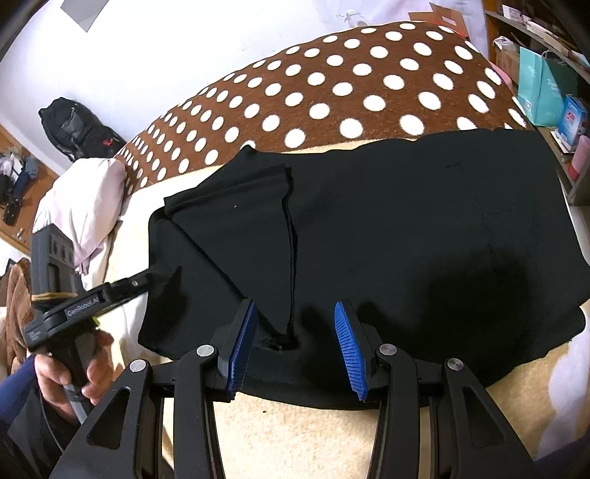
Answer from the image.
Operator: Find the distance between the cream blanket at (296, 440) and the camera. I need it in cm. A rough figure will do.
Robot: 12 centimetres
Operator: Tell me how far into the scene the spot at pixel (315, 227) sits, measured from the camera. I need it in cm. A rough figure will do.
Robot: 18 centimetres
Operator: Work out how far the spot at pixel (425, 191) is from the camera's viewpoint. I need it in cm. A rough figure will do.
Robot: 15 centimetres
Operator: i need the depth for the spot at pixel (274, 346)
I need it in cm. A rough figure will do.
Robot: 15 centimetres
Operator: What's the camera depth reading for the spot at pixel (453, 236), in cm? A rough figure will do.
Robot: 13 centimetres
